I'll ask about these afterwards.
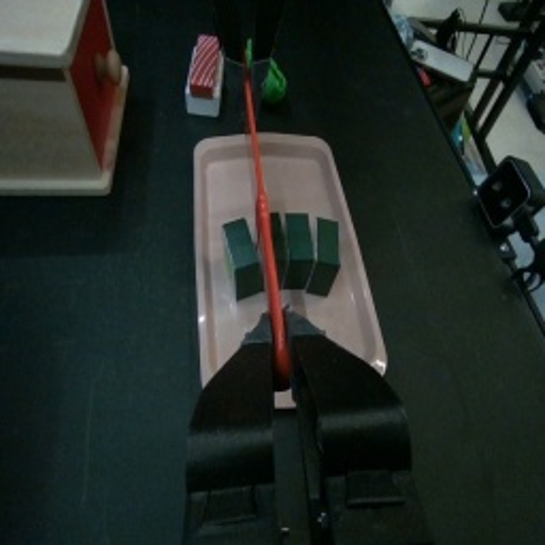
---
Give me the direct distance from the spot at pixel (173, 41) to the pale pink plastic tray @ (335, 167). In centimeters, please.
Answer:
26.5 centimeters
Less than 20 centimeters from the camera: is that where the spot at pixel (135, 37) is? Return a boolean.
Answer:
false
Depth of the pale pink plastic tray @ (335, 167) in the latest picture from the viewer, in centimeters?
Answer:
36.6 centimeters
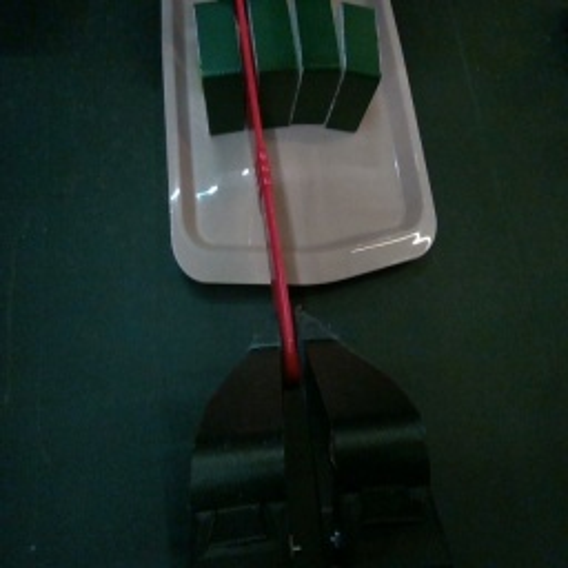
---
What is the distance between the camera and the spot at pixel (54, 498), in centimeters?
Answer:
15.7 centimeters
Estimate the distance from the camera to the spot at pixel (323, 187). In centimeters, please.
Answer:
20.6 centimeters
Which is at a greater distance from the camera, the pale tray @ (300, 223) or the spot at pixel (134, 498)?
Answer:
the pale tray @ (300, 223)
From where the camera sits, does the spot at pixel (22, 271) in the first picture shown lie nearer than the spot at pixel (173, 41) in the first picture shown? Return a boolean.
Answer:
true
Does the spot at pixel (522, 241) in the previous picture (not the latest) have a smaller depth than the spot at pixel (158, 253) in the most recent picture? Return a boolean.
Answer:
false
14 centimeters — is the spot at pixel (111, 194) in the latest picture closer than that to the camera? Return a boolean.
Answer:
false
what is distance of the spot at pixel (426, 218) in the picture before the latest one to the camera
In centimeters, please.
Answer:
36.0 centimeters
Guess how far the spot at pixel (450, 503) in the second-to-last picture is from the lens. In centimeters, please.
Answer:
24.1 centimeters
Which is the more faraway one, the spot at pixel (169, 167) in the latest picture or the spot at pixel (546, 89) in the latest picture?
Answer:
the spot at pixel (546, 89) in the latest picture
